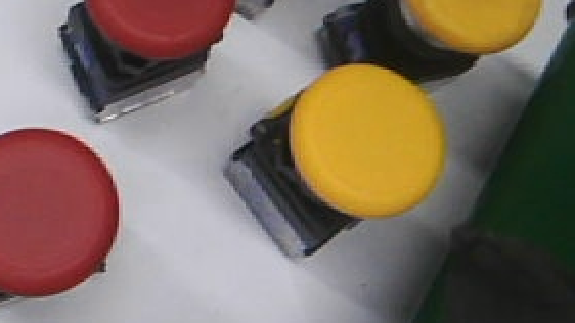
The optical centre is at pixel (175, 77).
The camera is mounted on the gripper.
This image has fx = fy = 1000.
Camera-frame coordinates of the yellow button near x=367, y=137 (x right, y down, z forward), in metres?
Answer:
(0.046, 0.015, 0.241)
